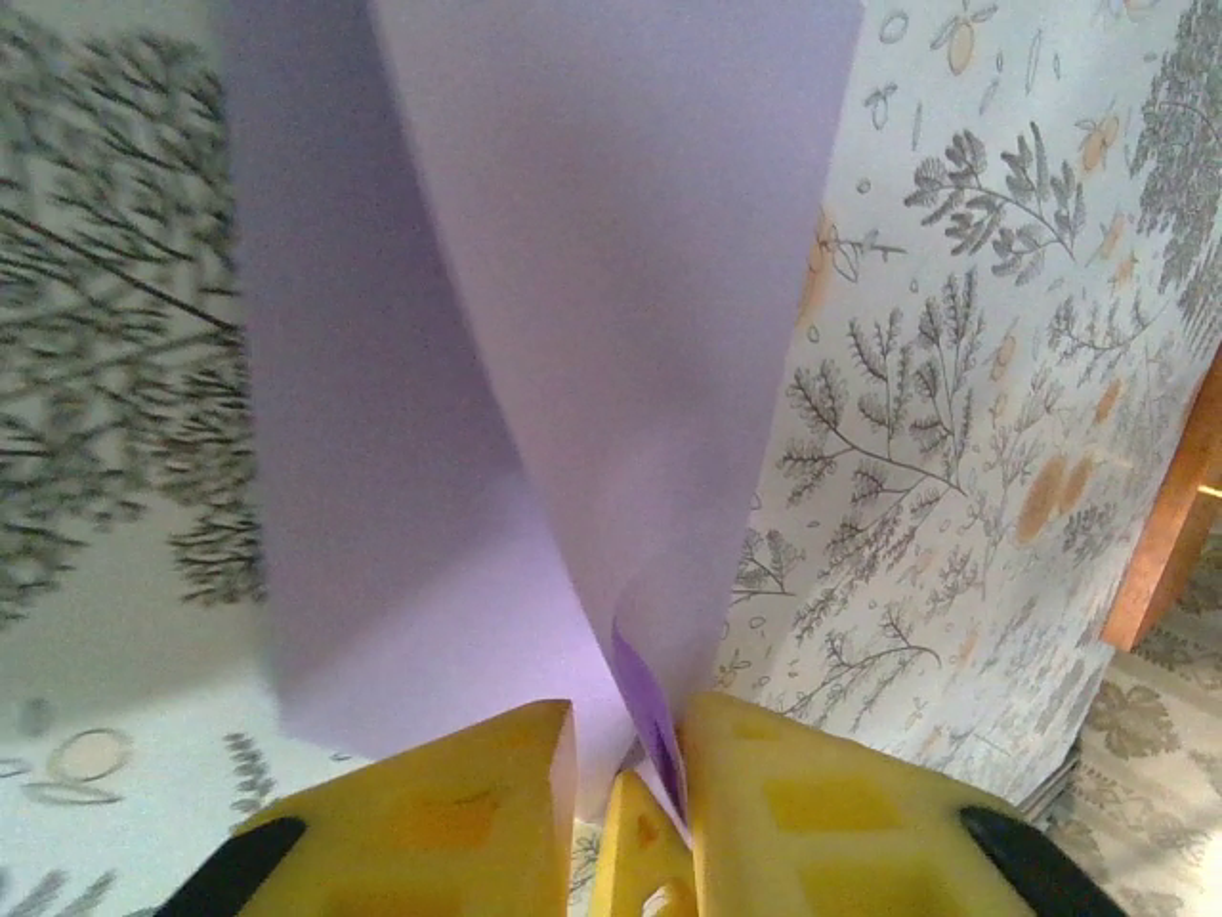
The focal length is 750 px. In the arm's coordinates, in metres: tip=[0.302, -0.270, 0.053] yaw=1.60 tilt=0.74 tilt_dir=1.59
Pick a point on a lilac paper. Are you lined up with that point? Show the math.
Lilac paper: pixel (621, 157)
Where the gripper would land if lowered vertically: (478, 607)
Gap right in the picture ≈ 0.030 m
Gap up in the picture ≈ 0.064 m
Picture right, in the arm's axes = (cos(yaw), sin(yaw)) = (cos(1.60), sin(1.60)) = (-0.029, 1.000)
Picture up, in the arm's axes = (-sin(yaw), cos(yaw)) = (-1.000, -0.029)
Move = gap right × picture right + gap up × picture up = 0.030 × (-0.029, 1.000) + 0.064 × (-1.000, -0.029) = (-0.065, 0.028) m
New position = tip + move = (0.302, -0.270) + (-0.065, 0.028) = (0.237, -0.242) m
Length of the move = √((-0.065)² + 0.028²) = 0.071 m
Lined up (within 0.02 m)? 0.071 ≥ 0.02, so no
